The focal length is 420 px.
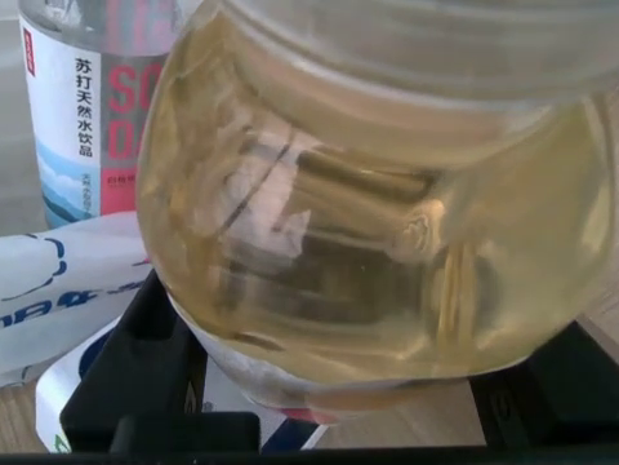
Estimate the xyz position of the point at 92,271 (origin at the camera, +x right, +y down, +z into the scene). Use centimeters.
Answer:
(-8.9, 1.6, 16.7)

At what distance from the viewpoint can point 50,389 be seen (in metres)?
0.140

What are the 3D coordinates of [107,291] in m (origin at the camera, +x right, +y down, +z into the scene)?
(-0.090, 0.026, 0.183)

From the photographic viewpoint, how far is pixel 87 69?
140 millimetres

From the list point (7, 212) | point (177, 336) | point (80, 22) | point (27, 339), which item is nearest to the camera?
point (177, 336)

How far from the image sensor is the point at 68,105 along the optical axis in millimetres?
149

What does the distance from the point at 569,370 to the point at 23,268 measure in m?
0.165

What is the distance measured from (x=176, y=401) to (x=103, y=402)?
1.2 centimetres

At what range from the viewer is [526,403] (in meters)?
0.074

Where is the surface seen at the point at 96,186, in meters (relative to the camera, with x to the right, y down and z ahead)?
(-0.091, -0.020, 0.175)

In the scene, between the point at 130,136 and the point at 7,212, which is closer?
the point at 130,136

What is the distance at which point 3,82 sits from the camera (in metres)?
0.242

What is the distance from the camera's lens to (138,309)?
0.086m

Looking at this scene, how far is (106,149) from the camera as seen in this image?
164mm

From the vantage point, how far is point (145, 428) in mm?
62

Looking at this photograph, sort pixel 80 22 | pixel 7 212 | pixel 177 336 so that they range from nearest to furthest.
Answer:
1. pixel 177 336
2. pixel 80 22
3. pixel 7 212

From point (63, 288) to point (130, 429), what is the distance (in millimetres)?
127

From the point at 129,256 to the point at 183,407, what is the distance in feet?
0.361

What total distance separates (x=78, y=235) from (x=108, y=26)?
2.96 inches

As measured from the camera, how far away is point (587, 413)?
0.067 metres

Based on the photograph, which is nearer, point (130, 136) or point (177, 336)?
point (177, 336)

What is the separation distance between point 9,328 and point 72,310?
0.081 feet

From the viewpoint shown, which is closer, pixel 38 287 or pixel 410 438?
pixel 38 287
